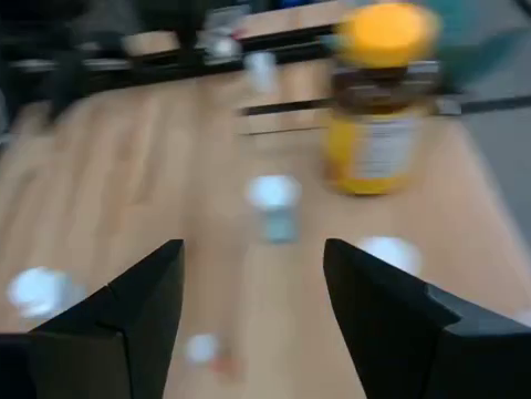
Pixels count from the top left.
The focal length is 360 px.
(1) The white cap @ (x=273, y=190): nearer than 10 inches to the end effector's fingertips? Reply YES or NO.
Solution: YES.
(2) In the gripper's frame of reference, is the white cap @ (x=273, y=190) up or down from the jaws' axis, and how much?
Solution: Down 1.1 inches.
